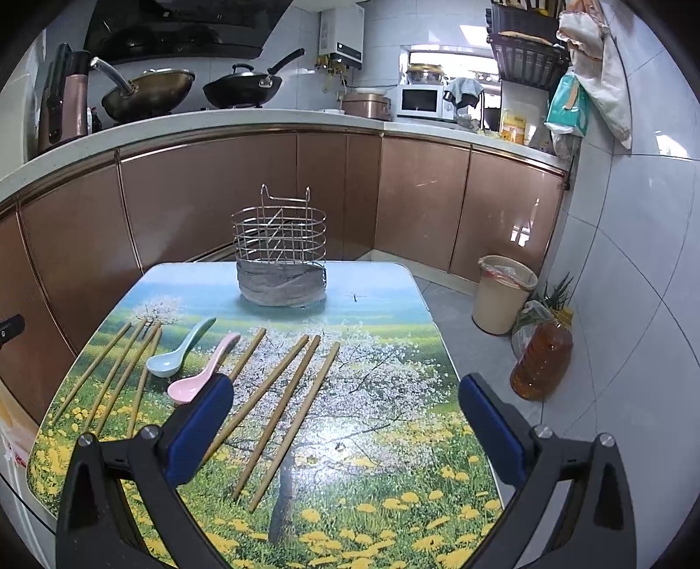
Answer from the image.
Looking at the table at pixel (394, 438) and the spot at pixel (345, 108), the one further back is the spot at pixel (345, 108).
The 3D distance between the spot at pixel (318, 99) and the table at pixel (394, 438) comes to 1847 mm.
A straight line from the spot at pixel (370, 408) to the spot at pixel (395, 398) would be 32 mm long.
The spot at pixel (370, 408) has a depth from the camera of 279 mm.
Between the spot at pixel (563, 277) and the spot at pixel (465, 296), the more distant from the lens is the spot at pixel (465, 296).
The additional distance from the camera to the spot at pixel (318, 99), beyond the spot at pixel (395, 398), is 1116 mm.
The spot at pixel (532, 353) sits 743 mm from the camera.
